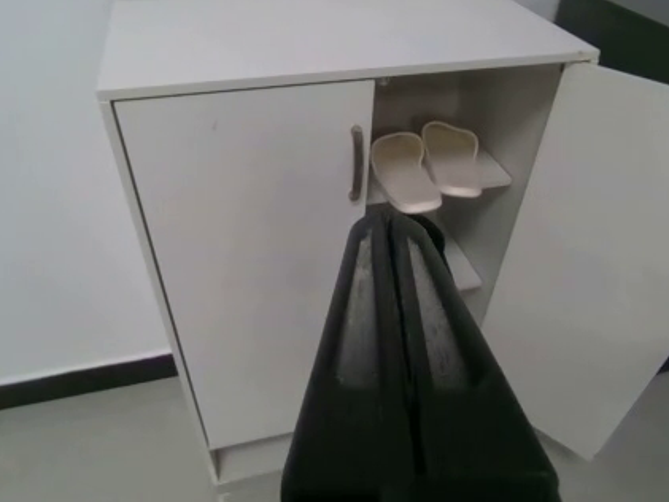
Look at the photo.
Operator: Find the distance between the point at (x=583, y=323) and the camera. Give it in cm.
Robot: 74.2 cm
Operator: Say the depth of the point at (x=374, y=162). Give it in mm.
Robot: 721 mm
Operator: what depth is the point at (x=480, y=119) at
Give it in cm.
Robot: 81.4 cm
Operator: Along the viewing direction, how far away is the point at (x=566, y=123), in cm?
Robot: 60.6 cm
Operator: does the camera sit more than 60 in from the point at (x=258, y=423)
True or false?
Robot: false
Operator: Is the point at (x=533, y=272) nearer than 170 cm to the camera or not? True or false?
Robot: true
